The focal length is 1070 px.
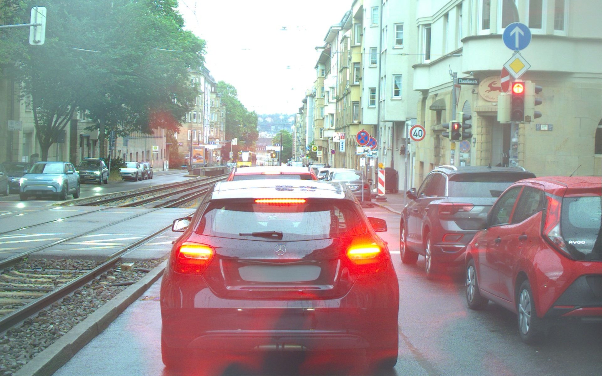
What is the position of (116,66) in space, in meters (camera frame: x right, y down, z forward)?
(-9.45, -6.06, 55.59)

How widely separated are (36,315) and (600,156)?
26447 millimetres

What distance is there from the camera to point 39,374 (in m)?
7.45

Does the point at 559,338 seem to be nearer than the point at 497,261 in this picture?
Yes

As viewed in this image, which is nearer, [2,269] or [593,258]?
[593,258]

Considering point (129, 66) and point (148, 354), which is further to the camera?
point (129, 66)

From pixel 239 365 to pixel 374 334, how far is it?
1068 millimetres

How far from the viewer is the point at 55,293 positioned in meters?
13.7

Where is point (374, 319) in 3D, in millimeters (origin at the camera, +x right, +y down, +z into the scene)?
(528, 945, 7546)

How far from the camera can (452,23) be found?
1760 inches

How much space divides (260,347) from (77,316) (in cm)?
381

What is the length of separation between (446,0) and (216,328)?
132ft

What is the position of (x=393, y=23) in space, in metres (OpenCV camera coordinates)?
(5.29, -8.96, 60.26)

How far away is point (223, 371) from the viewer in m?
7.95

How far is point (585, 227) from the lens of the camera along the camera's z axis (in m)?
9.07

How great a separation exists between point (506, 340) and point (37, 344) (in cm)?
414

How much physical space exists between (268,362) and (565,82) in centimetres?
2842

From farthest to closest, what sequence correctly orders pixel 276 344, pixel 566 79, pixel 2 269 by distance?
pixel 566 79 > pixel 2 269 > pixel 276 344

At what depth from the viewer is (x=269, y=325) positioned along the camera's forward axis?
24.7 ft

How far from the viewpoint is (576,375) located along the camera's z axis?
319 inches

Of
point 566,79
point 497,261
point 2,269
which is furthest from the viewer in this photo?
point 566,79

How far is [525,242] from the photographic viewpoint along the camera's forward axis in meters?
9.68

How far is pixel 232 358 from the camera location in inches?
297
